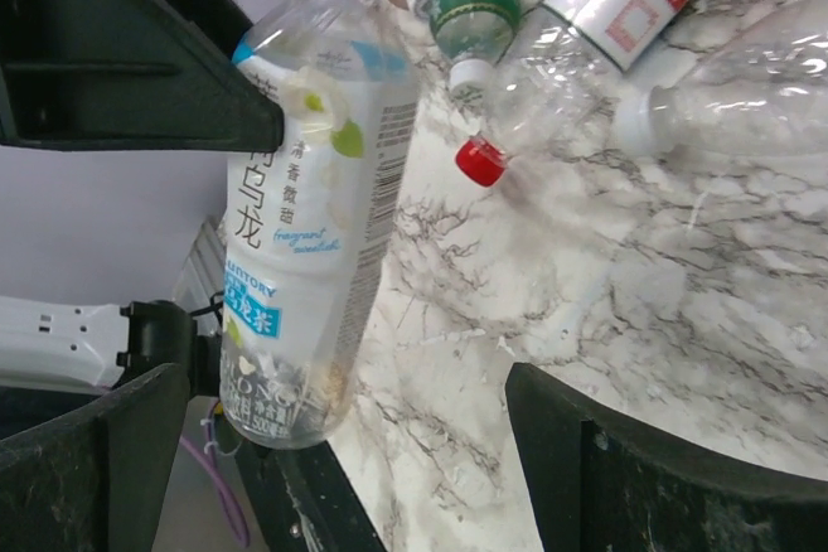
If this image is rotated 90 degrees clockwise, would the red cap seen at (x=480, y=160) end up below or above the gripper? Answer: Below
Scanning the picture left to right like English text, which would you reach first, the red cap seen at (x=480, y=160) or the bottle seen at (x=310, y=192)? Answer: The bottle
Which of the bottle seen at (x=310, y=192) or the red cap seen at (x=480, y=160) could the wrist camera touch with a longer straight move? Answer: The red cap
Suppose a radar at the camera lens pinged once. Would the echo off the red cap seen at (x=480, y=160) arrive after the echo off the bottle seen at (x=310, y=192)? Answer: Yes
